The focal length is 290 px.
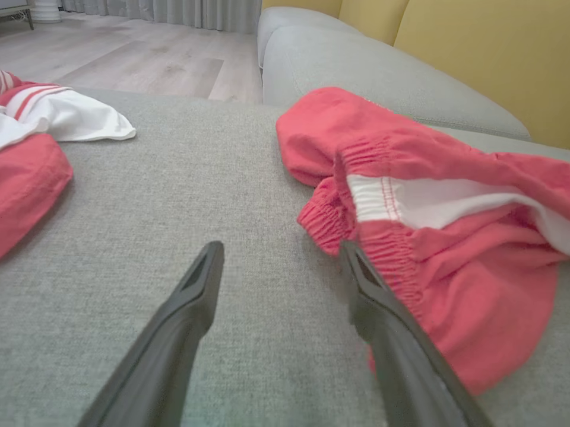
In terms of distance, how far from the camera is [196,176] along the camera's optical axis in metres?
0.204

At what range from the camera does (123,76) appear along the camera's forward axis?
152.9 centimetres

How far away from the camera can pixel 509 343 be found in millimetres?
117

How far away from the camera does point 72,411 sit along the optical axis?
0.095 metres

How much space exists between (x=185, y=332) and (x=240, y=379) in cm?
5.6

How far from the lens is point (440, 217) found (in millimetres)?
129

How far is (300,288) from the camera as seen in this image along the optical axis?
14.6cm

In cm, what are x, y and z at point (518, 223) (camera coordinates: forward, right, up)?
(15.2, 12.3, -0.5)

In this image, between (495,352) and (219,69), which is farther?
(219,69)

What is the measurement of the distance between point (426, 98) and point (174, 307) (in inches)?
26.93

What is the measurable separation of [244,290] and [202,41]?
2.921 meters

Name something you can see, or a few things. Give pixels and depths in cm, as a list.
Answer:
- gathered waistband (369, 196): 11.9 cm

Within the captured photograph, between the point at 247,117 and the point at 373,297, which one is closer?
the point at 373,297

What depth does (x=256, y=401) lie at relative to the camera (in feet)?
0.351

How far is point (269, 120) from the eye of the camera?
0.312 metres

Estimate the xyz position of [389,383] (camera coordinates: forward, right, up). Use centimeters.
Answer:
(6.7, 2.5, -4.0)

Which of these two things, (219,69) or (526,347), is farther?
(219,69)

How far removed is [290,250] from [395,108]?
20.14 inches
